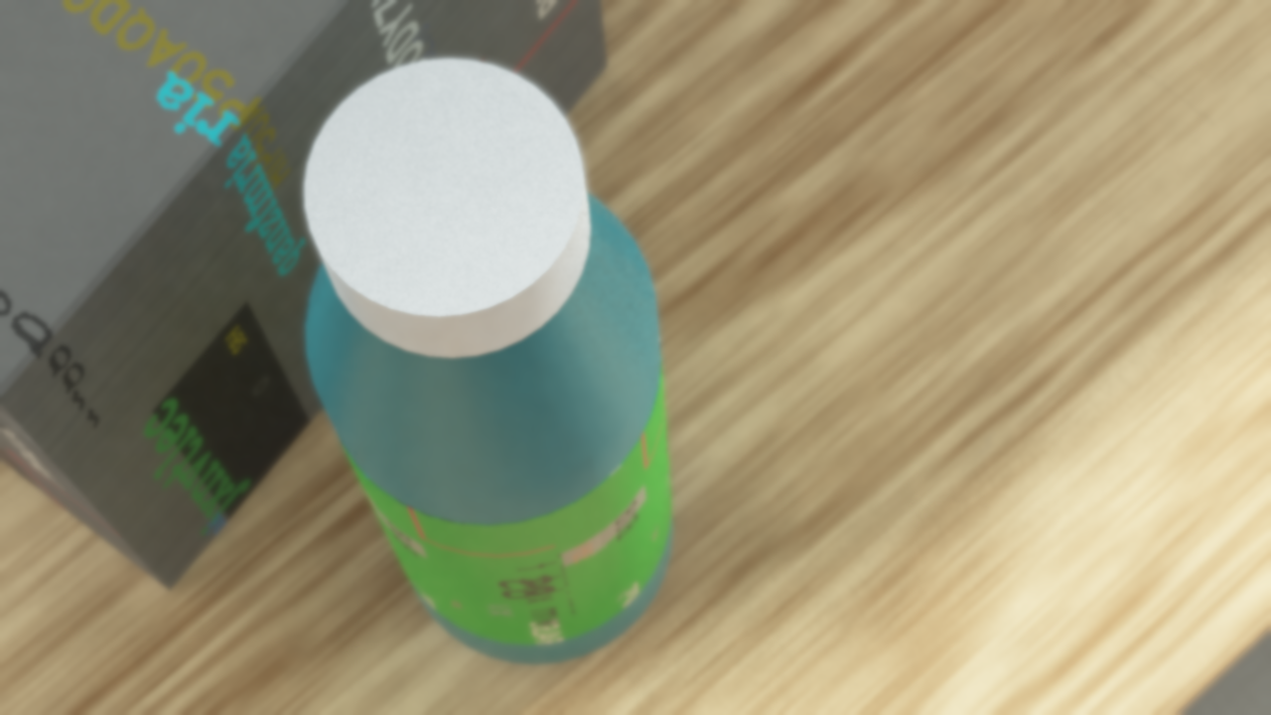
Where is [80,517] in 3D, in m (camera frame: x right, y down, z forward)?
(-0.088, 0.026, 0.378)

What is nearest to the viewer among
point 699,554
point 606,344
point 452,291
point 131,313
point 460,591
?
point 452,291

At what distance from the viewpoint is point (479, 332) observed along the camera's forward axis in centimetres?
25.5

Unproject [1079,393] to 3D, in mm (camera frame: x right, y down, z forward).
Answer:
(73, 6, 391)

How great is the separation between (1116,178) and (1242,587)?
0.239 feet

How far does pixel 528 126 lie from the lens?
0.839 ft

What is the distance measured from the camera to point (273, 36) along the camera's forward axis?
30.7cm

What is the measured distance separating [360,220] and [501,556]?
75mm

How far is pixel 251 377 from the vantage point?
0.359 metres

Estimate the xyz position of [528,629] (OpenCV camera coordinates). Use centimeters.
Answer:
(-1.6, 4.1, 35.4)

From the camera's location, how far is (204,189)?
1.003 feet

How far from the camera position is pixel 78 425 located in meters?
0.316

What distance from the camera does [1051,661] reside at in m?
0.376

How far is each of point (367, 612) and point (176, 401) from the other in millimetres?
60

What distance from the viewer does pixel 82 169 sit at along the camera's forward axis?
301 mm

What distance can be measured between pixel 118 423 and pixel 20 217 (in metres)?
0.039

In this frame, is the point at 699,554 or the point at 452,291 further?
the point at 699,554

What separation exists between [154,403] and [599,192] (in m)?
0.101

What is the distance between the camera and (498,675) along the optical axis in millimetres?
378

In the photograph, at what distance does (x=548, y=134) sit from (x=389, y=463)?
0.171ft

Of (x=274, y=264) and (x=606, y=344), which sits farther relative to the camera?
(x=274, y=264)

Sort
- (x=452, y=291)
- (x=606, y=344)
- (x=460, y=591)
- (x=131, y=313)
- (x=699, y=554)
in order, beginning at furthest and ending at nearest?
(x=699, y=554)
(x=460, y=591)
(x=131, y=313)
(x=606, y=344)
(x=452, y=291)
